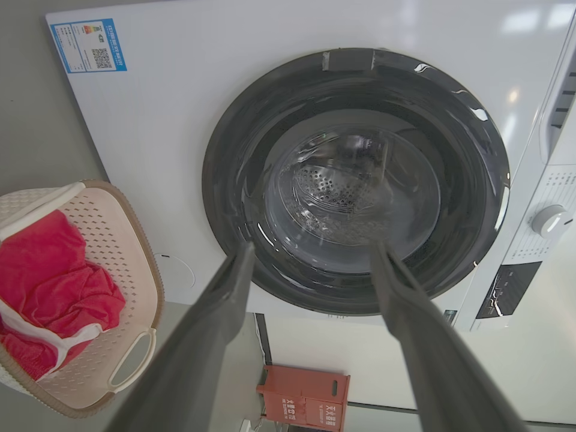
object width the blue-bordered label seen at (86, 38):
71 mm
